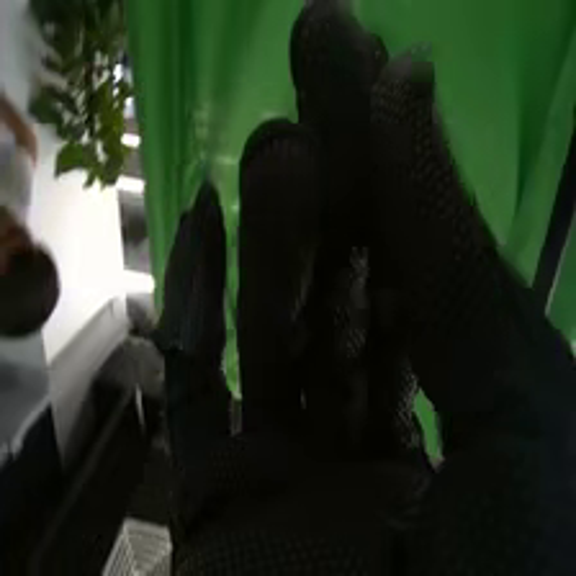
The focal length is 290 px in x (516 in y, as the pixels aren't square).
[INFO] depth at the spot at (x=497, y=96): 104.2 cm
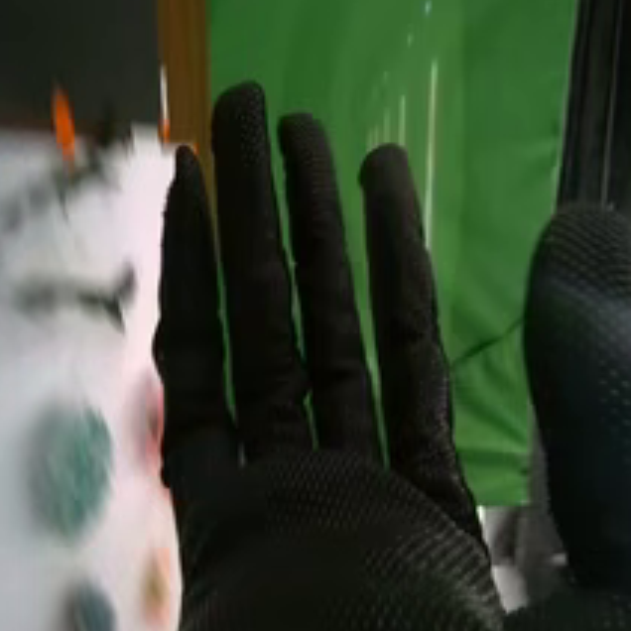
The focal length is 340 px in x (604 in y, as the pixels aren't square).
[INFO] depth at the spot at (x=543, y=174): 126.0 cm
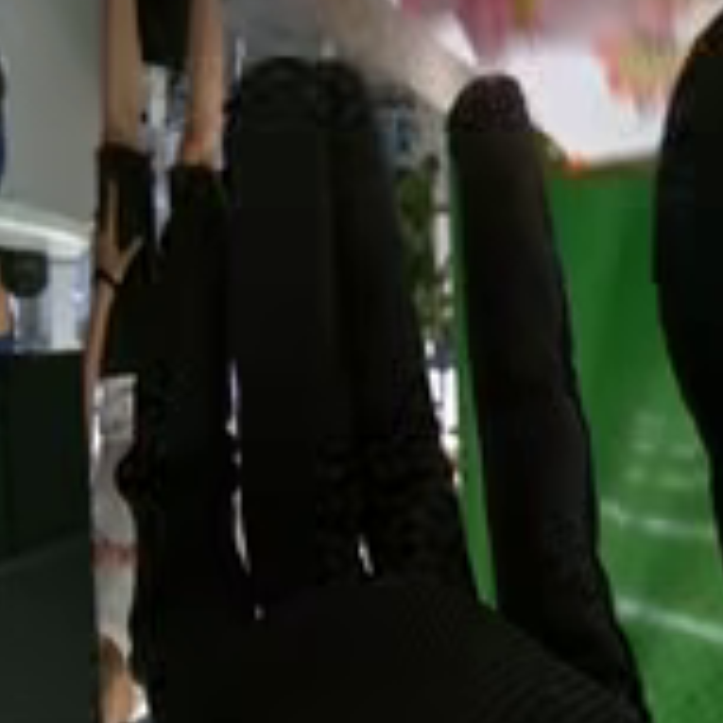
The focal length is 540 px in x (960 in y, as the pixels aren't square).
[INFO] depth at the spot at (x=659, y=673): 112.0 cm
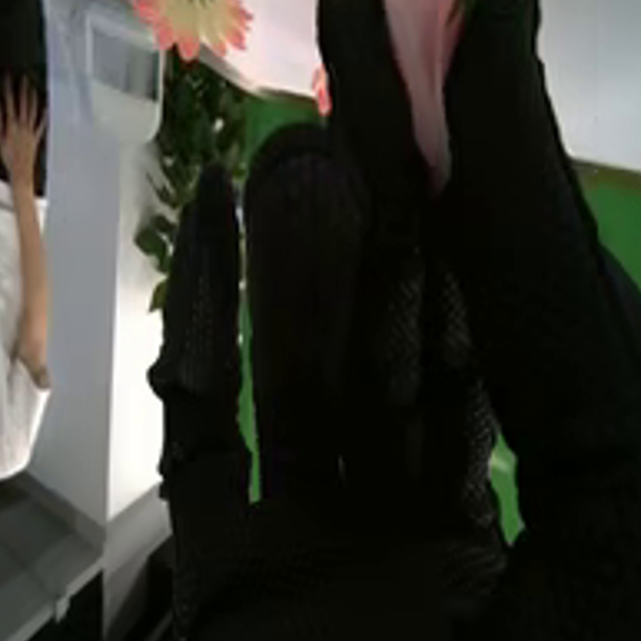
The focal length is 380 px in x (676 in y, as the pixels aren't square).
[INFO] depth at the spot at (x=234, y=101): 253.8 cm
